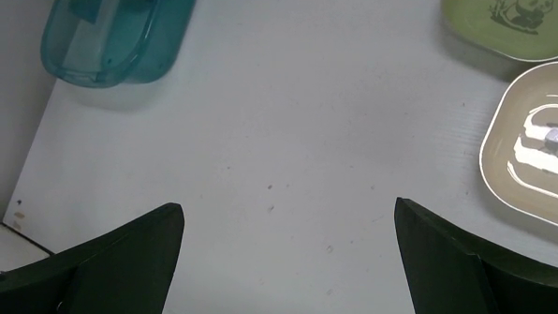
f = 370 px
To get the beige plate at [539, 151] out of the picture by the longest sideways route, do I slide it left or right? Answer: left
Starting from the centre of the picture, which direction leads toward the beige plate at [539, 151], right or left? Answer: right
